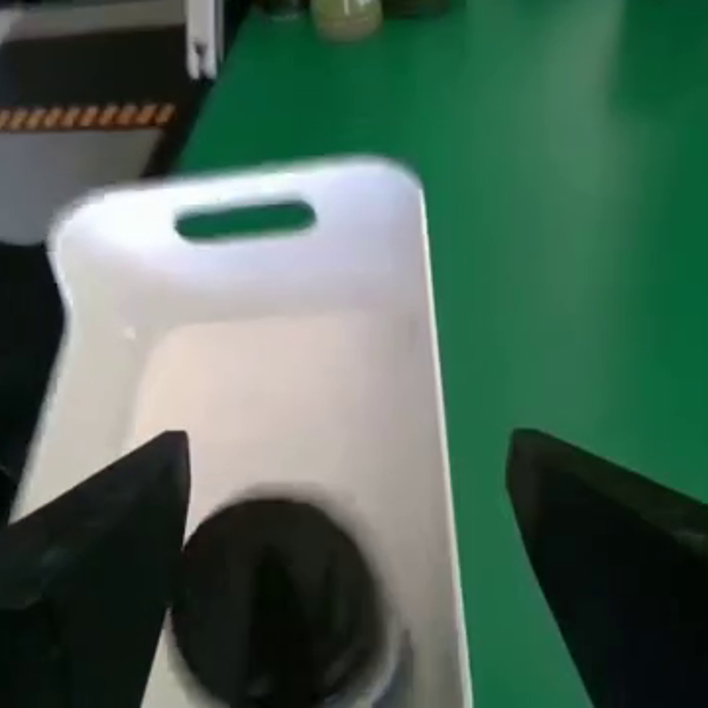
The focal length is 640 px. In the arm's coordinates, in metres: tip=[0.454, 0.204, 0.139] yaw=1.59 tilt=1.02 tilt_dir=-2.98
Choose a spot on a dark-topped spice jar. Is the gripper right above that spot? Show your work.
Dark-topped spice jar: pixel (278, 594)
Spot straight below the gripper: (412, 637)
Offset right in the image: about -0.023 m
Offset up in the image: about -0.010 m (measured parallel to the ground, though from here the point appears above the landing spot)
Image right, in the arm's axes = (cos(yaw), sin(yaw)) = (cos(1.59), sin(1.59)) = (-0.019, 1.000)
Image up, in the arm's axes = (-sin(yaw), cos(yaw)) = (-1.000, -0.019)
Move = offset right * image right + offset up * image up = -0.023 * (-0.019, 1.000) + (-0.010) * (-1.000, -0.019) = (0.010, -0.023) m
New position = tip + move = (0.454, 0.204) + (0.010, -0.023) = (0.464, 0.181) m
Distance to move = sqrt(0.010^2 + (-0.023)^2) = 0.025 m
Lined up (within 0.02 m)? 0.025 >= 0.02, so no
